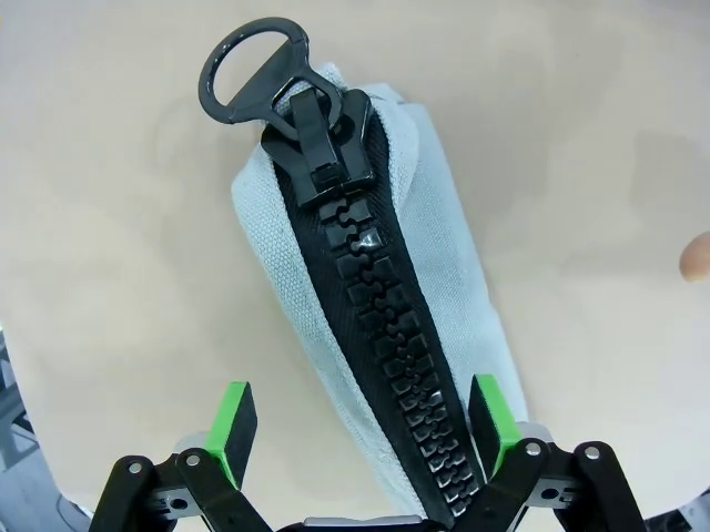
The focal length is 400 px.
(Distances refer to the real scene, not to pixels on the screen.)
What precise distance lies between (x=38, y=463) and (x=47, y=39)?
6.602 feet

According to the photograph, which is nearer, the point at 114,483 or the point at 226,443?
the point at 114,483

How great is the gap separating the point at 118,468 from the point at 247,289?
121 millimetres

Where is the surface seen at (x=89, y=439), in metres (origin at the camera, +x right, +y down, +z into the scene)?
(-0.193, 0.120, 0.230)

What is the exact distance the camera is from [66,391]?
0.726 ft

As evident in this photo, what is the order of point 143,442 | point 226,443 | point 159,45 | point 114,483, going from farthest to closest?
point 143,442
point 159,45
point 226,443
point 114,483

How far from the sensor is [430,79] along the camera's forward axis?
16.9 centimetres

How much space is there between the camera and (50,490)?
1.350 m

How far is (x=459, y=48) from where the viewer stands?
0.165 metres

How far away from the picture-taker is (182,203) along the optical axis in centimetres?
18.8

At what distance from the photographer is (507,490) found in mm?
78

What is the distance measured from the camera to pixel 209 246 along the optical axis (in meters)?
0.193

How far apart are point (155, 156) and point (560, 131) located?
203 millimetres

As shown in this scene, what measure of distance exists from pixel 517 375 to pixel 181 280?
18.6 centimetres

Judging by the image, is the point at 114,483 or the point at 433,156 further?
the point at 433,156

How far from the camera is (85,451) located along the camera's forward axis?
0.766 ft

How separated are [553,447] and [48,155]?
0.919ft

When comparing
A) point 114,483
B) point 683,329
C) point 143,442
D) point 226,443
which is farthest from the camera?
point 143,442

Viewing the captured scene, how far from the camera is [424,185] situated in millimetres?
176

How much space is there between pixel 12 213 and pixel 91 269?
0.266 ft

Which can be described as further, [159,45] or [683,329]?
[683,329]

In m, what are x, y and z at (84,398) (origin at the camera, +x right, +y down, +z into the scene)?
(-0.183, 0.084, 0.221)

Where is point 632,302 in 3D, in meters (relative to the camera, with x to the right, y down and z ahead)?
(0.157, 0.016, 0.190)
